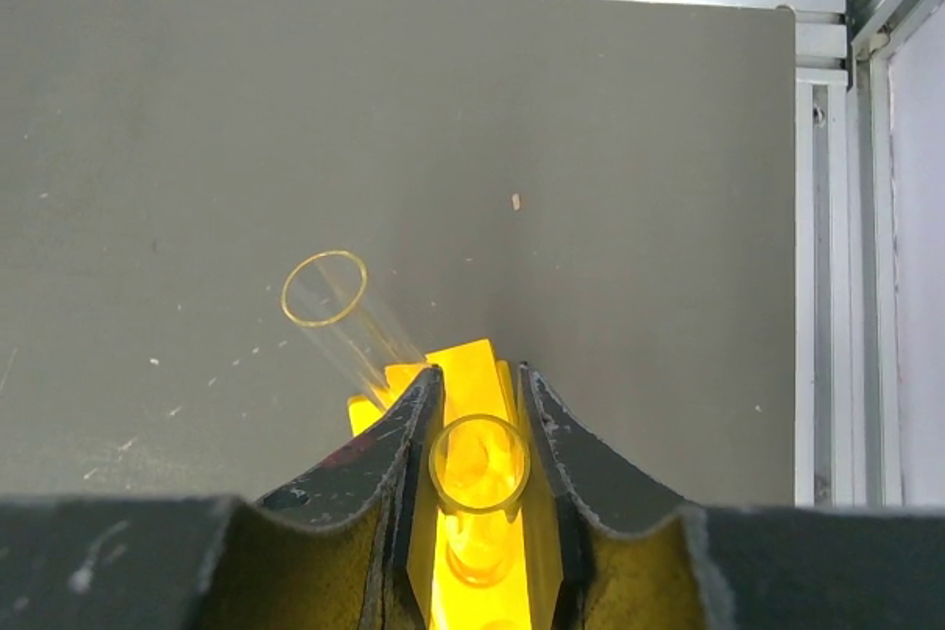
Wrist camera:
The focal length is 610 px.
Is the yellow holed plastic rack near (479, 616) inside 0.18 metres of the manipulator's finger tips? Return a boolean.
true
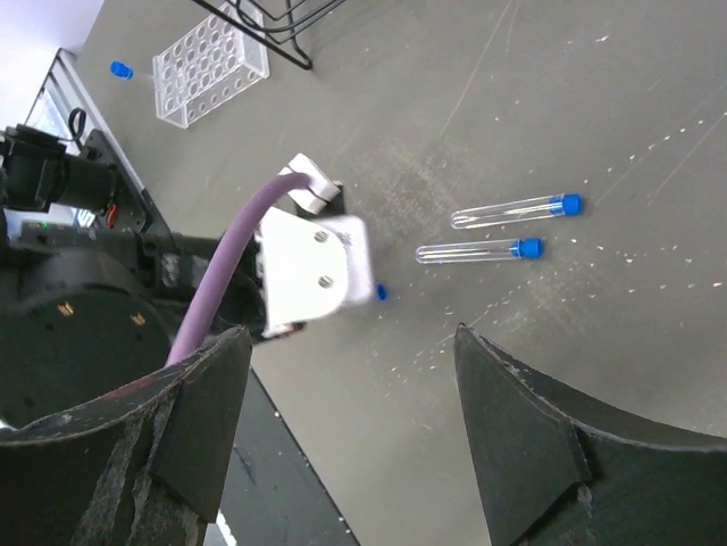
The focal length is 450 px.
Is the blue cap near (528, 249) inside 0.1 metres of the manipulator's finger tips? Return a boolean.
false
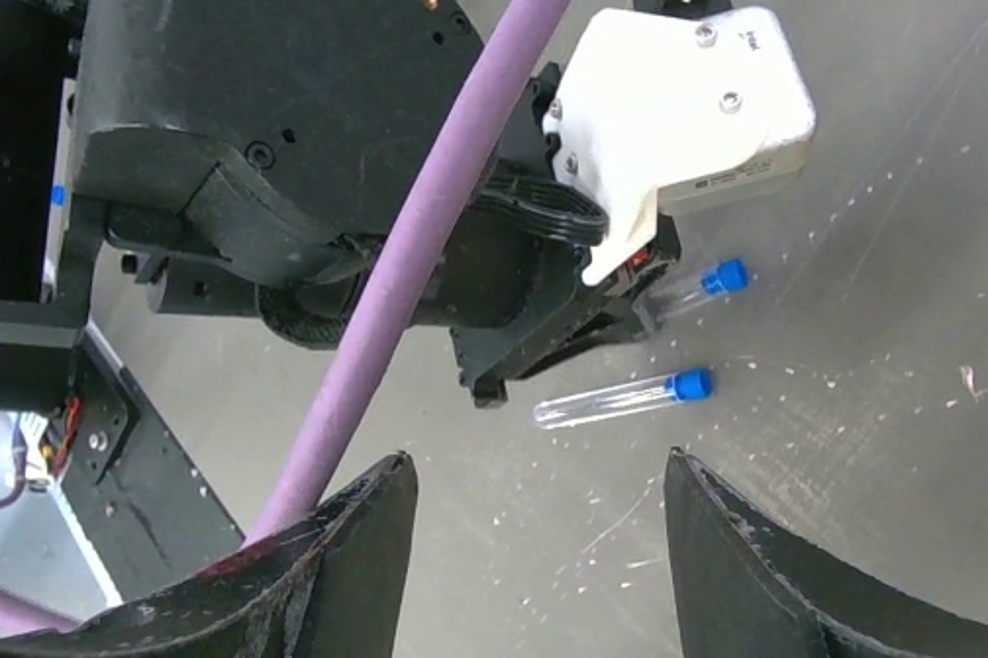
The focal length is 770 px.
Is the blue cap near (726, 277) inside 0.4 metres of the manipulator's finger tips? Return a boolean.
true
